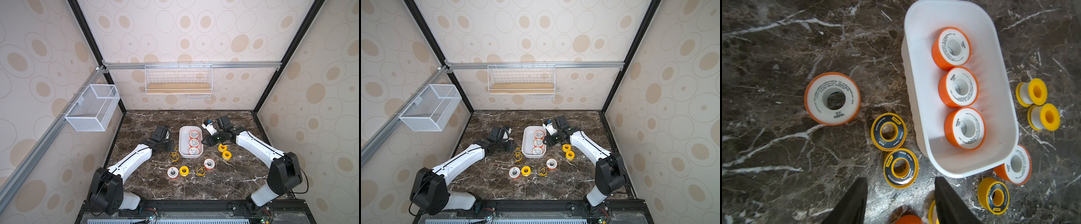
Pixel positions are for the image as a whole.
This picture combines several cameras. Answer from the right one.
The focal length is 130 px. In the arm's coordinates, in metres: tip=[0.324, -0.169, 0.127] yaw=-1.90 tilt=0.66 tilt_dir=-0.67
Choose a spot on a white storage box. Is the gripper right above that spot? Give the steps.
White storage box: pixel (918, 92)
Going straight down, the gripper lands at: (882, 154)
Gap right in the picture ≈ 0.037 m
Gap up in the picture ≈ 0.082 m
Picture right, in the arm's axes = (cos(yaw), sin(yaw)) = (cos(-1.90), sin(-1.90)) = (-0.323, -0.946)
Picture up, in the arm's axes = (-sin(yaw), cos(yaw)) = (0.946, -0.323)
Move = gap right × picture right + gap up × picture up = 0.037 × (-0.323, -0.946) + 0.082 × (0.946, -0.323) = (0.066, -0.061) m
Goal = tip + move = (0.324, -0.169) + (0.066, -0.061) = (0.390, -0.230) m
Distance to move = √(0.066² + (-0.061)²) = 0.090 m
Lined up (within 0.02 m)? 0.090 ≥ 0.02, so no
